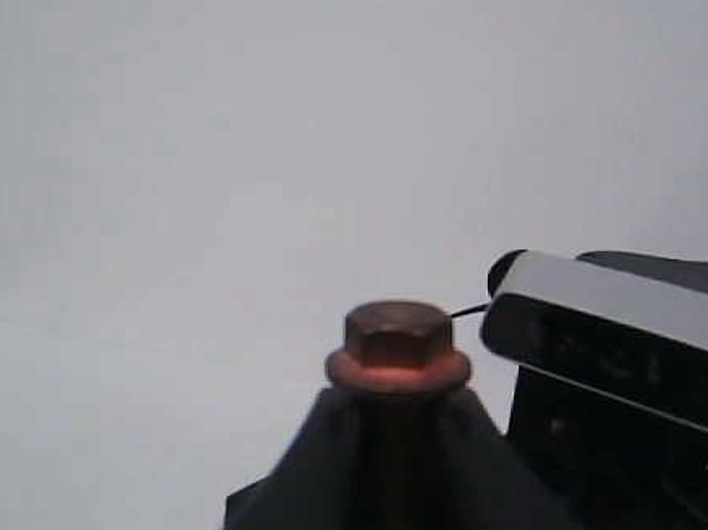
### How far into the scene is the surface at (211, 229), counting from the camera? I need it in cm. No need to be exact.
approx. 71 cm

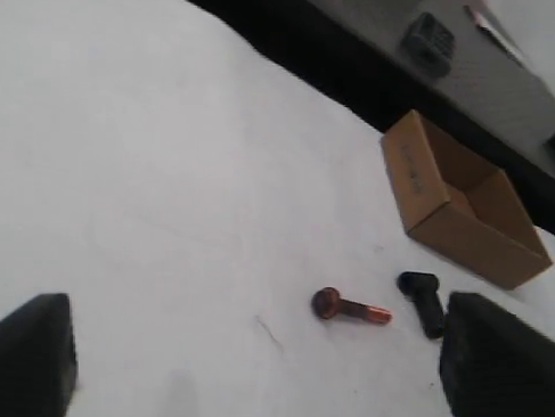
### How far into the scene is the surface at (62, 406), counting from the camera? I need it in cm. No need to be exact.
approx. 11 cm

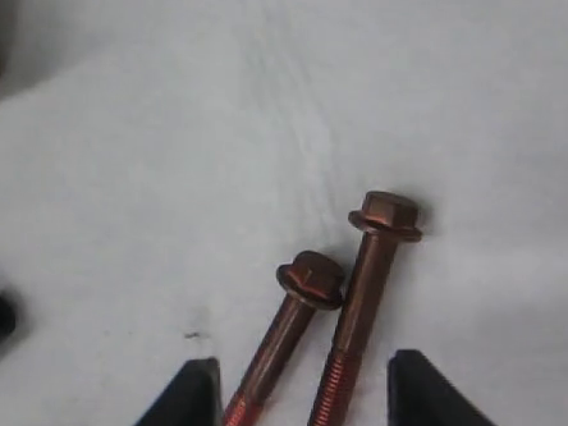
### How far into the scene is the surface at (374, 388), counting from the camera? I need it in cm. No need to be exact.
approx. 18 cm

